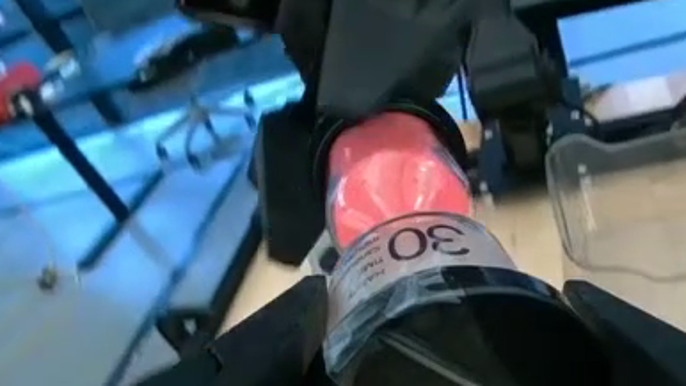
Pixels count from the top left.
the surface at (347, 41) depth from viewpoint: 6 inches
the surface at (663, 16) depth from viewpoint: 104 inches
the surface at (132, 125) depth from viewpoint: 169 inches
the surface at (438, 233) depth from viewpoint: 4 inches
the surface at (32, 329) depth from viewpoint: 103 inches
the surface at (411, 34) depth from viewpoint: 6 inches
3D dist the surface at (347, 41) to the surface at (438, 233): 3 inches
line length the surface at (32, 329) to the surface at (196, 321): 92 inches
